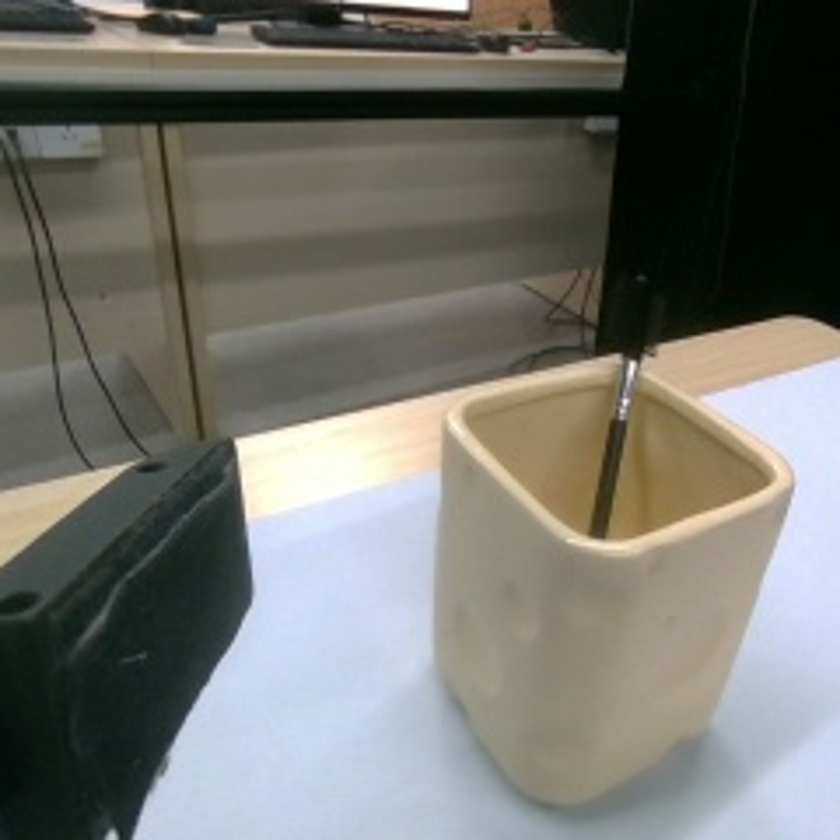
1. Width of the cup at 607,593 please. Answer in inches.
3.8
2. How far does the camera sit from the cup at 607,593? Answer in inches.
7.1
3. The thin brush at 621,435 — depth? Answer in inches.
9.8
